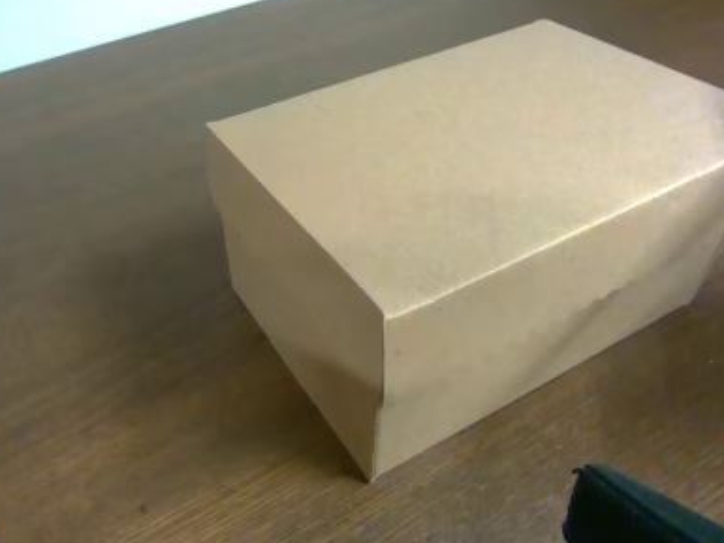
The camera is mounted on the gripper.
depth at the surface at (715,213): 10.3 inches.
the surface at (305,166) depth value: 9.2 inches.
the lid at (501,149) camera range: 9.6 inches.
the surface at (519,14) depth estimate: 24.1 inches.
